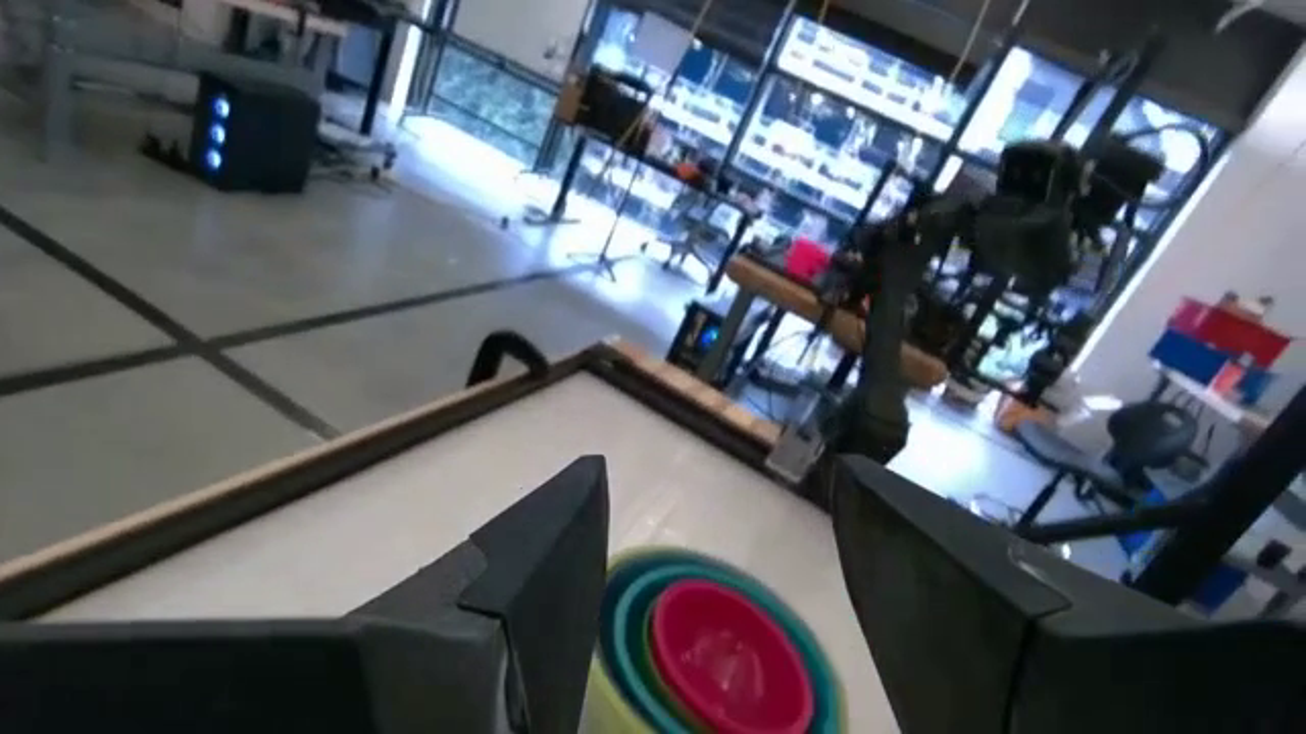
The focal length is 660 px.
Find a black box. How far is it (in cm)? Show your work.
Location: (256, 115)
Endpoints: (245, 189), (262, 82)
Apparent span = √((262 − 245)² + (189 − 82)²) = 108 px
Physical span ≈ 55.8 cm
Depth = focal length × physical span ÷ apparent span = 660 × 55.8 ÷ 108 = 341.0 cm
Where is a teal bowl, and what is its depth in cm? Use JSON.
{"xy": [696, 567], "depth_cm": 51.5}
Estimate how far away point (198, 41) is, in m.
3.258
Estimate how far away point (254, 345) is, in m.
2.357
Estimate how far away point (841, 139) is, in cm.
456.4
